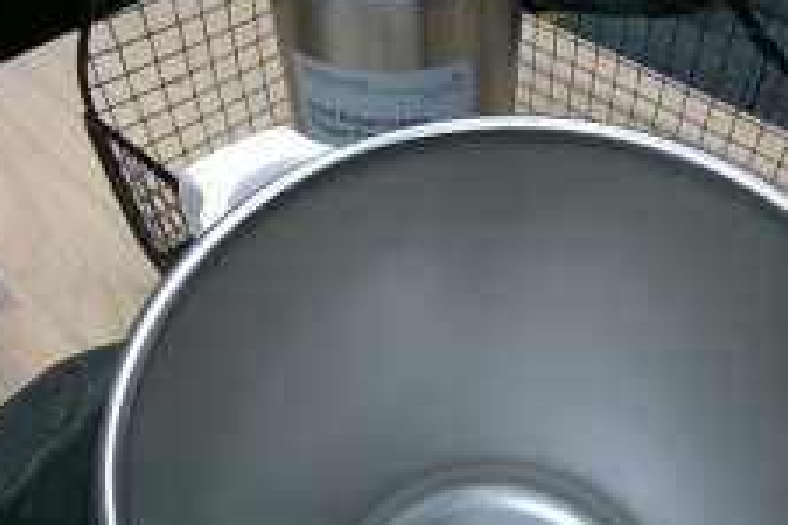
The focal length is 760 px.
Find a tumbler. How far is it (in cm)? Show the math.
Location: (394, 22)
Endpoints: (274, 22), (520, 22)
Apparent span = 520 - 274 = 246 px
Physical span ~ 8.0 cm
Depth = focal length * physical span / apparent span = 760 * 8.0 / 246 = 24.7 cm
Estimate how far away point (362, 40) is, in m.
0.232
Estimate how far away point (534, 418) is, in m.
0.106
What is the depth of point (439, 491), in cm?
11.0
